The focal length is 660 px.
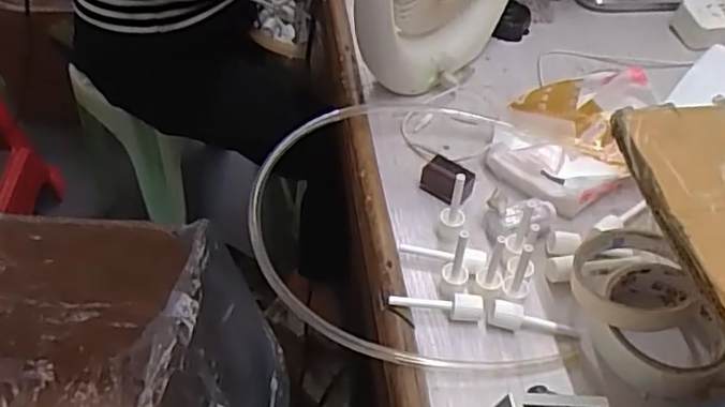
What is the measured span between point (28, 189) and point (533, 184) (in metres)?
1.235

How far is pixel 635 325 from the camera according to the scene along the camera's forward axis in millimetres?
421

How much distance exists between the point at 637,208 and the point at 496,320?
6.46 inches

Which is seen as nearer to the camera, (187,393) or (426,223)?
(426,223)

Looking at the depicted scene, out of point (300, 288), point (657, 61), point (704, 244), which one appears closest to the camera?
point (704, 244)

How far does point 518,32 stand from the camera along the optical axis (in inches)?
27.01

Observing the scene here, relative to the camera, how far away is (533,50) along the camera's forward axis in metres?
0.685

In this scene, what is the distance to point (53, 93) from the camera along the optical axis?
57.61 inches

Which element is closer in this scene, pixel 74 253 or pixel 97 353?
pixel 74 253

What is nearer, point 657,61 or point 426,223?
point 426,223

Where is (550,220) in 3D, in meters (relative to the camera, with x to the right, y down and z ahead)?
(0.144, 0.013, 0.501)

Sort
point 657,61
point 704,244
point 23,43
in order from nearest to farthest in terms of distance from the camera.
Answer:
point 704,244
point 657,61
point 23,43

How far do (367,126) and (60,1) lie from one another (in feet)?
3.351

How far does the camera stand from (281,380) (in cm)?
90.3

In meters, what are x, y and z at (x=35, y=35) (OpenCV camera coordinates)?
(-0.673, -0.346, 1.351)

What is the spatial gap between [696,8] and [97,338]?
0.931 metres

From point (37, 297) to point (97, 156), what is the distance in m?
0.664

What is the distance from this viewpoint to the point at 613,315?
42.5cm

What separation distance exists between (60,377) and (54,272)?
201 mm

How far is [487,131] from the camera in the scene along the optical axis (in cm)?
58.0

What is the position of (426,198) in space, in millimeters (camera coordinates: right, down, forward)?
(53, -4, 539)

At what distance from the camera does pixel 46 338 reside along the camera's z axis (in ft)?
3.167

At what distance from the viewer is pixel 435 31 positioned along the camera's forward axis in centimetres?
61.7
